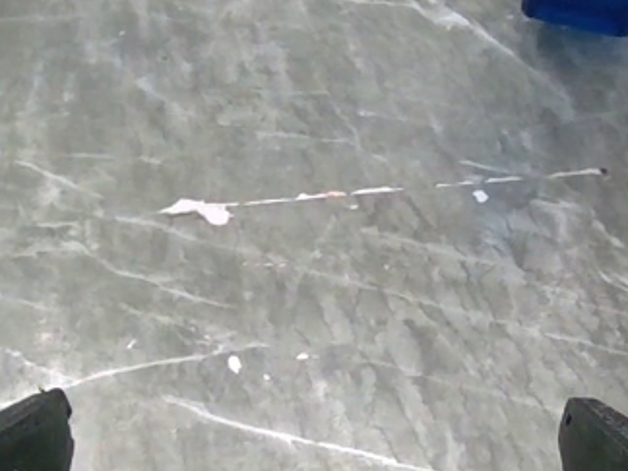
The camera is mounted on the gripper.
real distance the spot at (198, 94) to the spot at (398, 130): 106 millimeters
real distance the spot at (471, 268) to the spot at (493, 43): 145 millimeters
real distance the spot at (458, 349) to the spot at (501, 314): 26 millimeters
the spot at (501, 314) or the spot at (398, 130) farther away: the spot at (398, 130)
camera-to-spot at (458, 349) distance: 358 millimeters
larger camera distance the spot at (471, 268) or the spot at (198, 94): the spot at (198, 94)
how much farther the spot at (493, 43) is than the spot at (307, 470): 131 millimeters
